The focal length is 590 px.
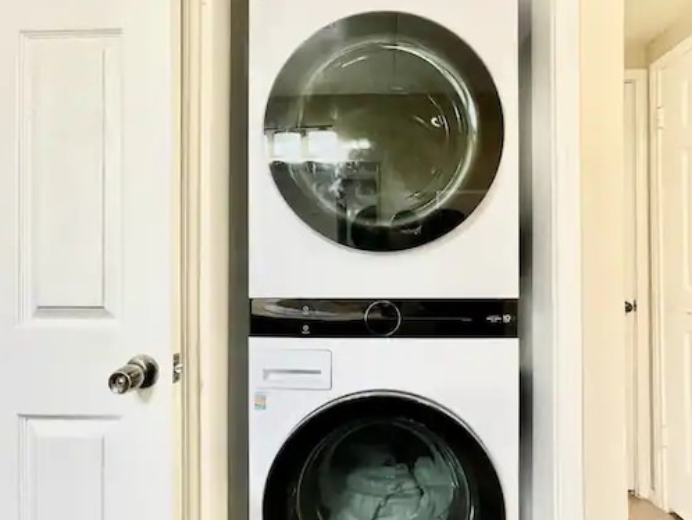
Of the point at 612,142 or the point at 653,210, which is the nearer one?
the point at 612,142

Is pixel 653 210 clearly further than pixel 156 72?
Yes

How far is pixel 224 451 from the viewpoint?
1.55 metres

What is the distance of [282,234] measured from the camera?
57.5 inches

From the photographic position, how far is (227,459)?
159 centimetres

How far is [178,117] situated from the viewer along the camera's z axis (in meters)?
1.27

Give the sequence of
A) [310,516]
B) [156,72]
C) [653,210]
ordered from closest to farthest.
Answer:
[156,72] → [310,516] → [653,210]

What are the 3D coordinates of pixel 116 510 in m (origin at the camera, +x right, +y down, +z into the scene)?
(-0.47, 0.51, 1.24)

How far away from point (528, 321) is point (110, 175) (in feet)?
3.53

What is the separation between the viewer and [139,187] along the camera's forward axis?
4.06ft

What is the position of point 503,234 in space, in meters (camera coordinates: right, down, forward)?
(0.38, -0.06, 1.40)

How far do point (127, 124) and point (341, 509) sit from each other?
1.04 m

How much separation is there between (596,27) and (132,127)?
104cm

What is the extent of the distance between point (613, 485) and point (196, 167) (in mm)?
1189

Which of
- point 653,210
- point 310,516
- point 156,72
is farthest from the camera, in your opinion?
point 653,210

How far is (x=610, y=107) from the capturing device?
1316 mm

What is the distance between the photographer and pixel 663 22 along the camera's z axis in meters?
2.63

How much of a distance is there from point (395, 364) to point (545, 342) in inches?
14.3

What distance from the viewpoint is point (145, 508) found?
4.03ft

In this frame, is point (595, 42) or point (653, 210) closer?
point (595, 42)

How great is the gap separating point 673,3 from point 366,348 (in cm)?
213

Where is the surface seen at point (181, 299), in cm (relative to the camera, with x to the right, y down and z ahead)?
(-38, 9, 139)

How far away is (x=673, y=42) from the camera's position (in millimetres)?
2648
